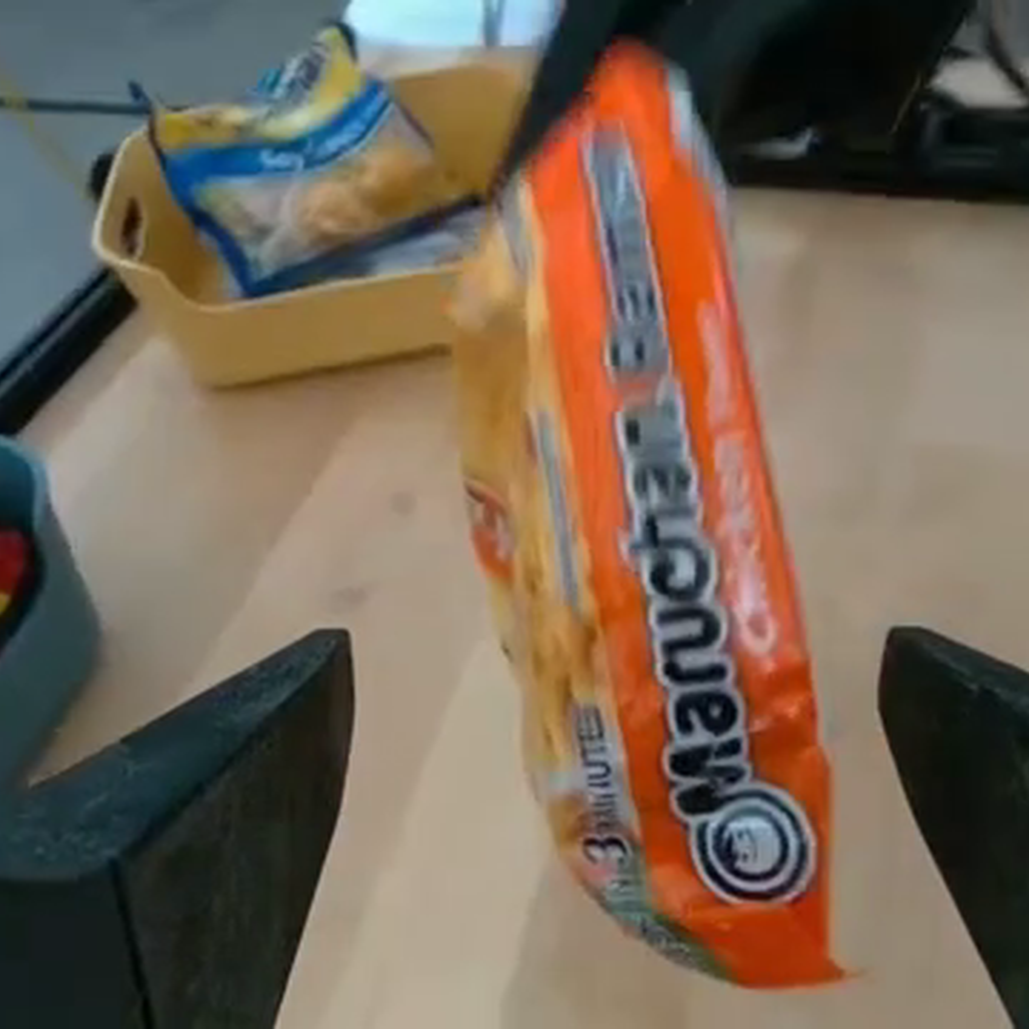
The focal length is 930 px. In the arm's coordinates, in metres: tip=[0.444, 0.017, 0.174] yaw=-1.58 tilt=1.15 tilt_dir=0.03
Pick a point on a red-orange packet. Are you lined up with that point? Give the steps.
Red-orange packet: pixel (624, 515)
Where the gripper would land if lowered straight down: (624, 684)
Error right in the picture ≈ 0.000 m
Error up in the picture ≈ 0.000 m
Picture right, in the arm's axes = (cos(yaw), sin(yaw)) = (cos(-1.58), sin(-1.58)) = (-0.009, -1.000)
Picture up, in the arm's axes = (-sin(yaw), cos(yaw)) = (1.000, -0.009)
Move = error right × picture right + error up × picture up = 0.000 × (-0.009, -1.000) + 0.000 × (1.000, -0.009) = (0.000, 0.000) m
New position = tip + move = (0.444, 0.017) + (0.000, 0.000) = (0.444, 0.017) m
Length of the move = √(0.000² + 0.000²) = 0.000 m
Lined up (within 0.02 m)? 0.000 < 0.02, so yes
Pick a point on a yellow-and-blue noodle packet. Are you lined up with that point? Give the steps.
Yellow-and-blue noodle packet: pixel (307, 175)
Where the gripper would land if lowered straight down: (624, 684)
Error right in the picture ≈ -0.121 m
Error up in the picture ≈ 0.334 m
Picture right, in the arm's axes = (cos(yaw), sin(yaw)) = (cos(-1.58), sin(-1.58)) = (-0.009, -1.000)
Picture up, in the arm's axes = (-sin(yaw), cos(yaw)) = (1.000, -0.009)
Move = error right × picture right + error up × picture up = -0.121 × (-0.009, -1.000) + 0.334 × (1.000, -0.009) = (0.335, 0.118) m
New position = tip + move = (0.444, 0.017) + (0.335, 0.118) = (0.779, 0.135) m
Length of the move = √(0.335² + 0.118²) = 0.355 m
Lined up (within 0.02 m)? 0.355 ≥ 0.02, so no
